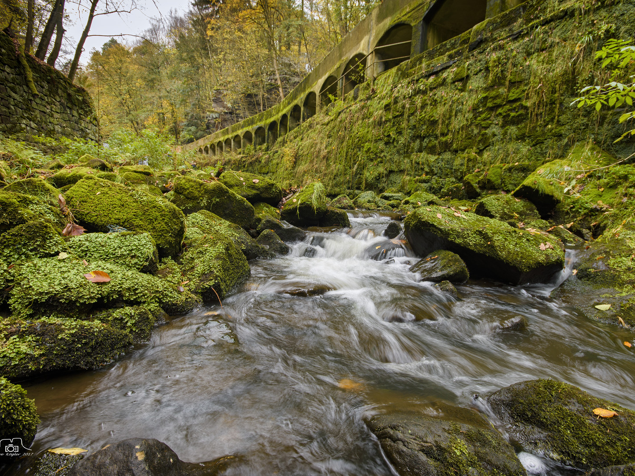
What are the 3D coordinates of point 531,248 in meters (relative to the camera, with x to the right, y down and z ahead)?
(3.20, 0.16, 4.01)

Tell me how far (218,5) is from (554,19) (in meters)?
29.2

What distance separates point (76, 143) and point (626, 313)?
12657 millimetres

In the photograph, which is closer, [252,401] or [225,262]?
[252,401]

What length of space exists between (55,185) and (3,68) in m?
7.17

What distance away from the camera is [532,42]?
264 inches

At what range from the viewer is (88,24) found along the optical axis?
40.4ft

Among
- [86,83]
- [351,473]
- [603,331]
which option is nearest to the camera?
[351,473]

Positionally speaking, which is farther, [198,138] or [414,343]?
[198,138]

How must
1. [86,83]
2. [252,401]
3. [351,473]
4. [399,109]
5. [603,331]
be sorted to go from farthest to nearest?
[86,83] → [399,109] → [603,331] → [252,401] → [351,473]

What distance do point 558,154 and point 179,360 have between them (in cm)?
809

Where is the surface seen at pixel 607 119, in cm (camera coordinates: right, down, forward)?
(587, -239, 531)

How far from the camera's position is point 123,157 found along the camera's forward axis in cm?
944

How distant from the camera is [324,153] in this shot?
1380cm

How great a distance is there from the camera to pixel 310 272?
202 inches

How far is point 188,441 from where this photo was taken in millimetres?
1734

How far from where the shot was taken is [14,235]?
107 inches

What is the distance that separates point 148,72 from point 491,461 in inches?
1556

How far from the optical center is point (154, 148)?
9614mm

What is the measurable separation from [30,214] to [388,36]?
556 inches

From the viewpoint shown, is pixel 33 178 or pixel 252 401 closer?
pixel 252 401

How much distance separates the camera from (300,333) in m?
3.18

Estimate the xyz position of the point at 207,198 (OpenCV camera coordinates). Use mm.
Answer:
(-2139, -767, 5809)
